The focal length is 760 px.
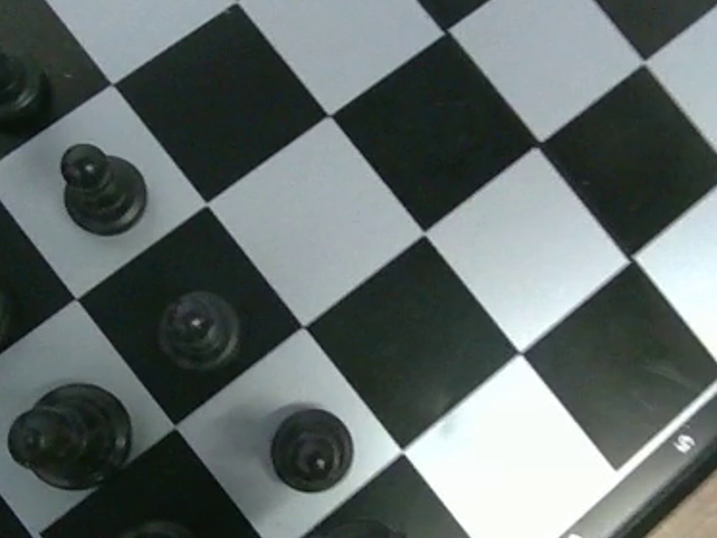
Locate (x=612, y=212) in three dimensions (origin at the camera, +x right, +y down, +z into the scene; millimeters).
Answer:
(54, -12, 162)

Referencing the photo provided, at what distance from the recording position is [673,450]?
0.15m

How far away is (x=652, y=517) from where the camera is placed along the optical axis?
151 mm

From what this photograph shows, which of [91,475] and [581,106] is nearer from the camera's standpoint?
[91,475]

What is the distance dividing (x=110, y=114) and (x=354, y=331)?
66 millimetres

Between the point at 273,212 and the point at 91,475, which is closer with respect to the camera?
the point at 91,475

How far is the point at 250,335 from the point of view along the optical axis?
0.15 meters

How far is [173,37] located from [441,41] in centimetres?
5.6

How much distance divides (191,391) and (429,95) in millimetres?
79

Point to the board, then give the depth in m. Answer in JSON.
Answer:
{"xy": [373, 212], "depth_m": 0.156}

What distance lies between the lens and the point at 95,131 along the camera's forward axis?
15.3 centimetres

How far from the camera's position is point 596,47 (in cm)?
16.9

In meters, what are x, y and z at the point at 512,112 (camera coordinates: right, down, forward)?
(0.033, -0.033, 0.164)

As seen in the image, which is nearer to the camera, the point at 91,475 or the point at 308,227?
the point at 91,475

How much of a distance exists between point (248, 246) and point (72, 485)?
0.06 metres

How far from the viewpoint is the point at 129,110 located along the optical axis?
155 millimetres

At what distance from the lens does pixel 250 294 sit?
0.15 meters

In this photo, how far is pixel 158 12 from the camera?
0.16m
